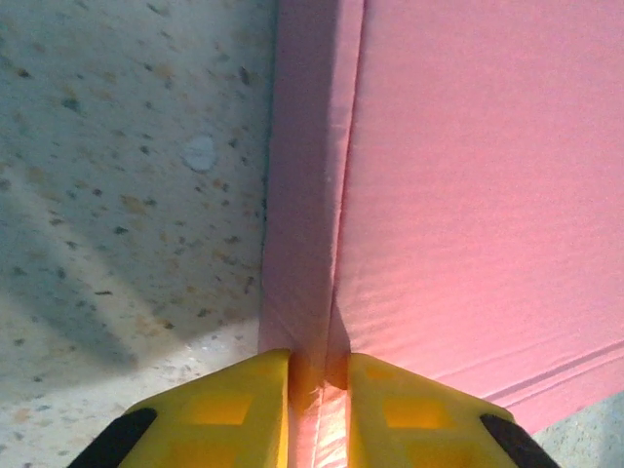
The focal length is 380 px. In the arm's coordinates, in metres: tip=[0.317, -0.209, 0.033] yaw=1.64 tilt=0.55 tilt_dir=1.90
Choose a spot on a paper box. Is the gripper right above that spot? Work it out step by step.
Paper box: pixel (468, 195)
Where the gripper would land: (317, 372)
Offset right in the picture ≈ 0.049 m
Offset up in the picture ≈ 0.039 m
Picture right, in the arm's axes = (cos(yaw), sin(yaw)) = (cos(1.64), sin(1.64)) = (-0.069, 0.998)
Picture up, in the arm's axes = (-sin(yaw), cos(yaw)) = (-0.998, -0.069)
Move = offset right × picture right + offset up × picture up = 0.049 × (-0.069, 0.998) + 0.039 × (-0.998, -0.069) = (-0.042, 0.046) m
Target = tip + move = (0.317, -0.209) + (-0.042, 0.046) = (0.275, -0.163) m
Distance to move = √((-0.042)² + 0.046²) = 0.062 m
Lined up (within 0.02 m)? 0.062 ≥ 0.02, so no
